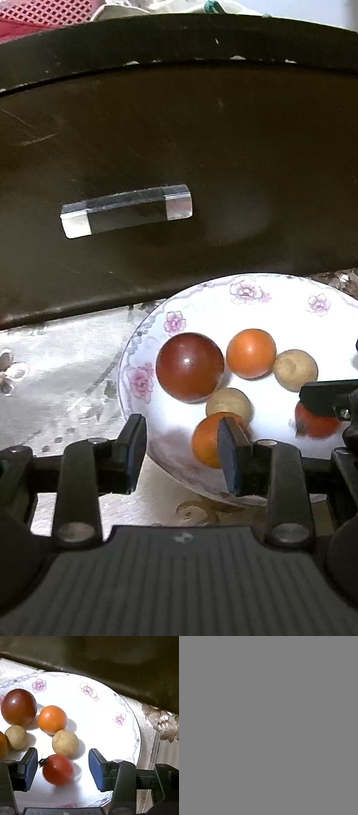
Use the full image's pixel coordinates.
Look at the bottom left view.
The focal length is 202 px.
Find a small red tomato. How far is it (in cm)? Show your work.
Position in the image: (58, 769)
Opposite edges: (42, 775), (72, 766)
Size in pixels = √((72 − 42)² + (775 − 766)²) = 31 px
Actual size ≈ 2.7 cm
Depth = focal length × actual size / size in pixels = 202 × 2.7 / 31 = 17.6 cm
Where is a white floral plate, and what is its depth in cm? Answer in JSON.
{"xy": [118, 702], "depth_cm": 22.0}
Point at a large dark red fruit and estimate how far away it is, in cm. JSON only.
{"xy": [18, 706], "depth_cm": 20.4}
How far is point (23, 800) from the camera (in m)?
0.163
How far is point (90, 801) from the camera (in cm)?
14.4
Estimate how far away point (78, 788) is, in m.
0.172
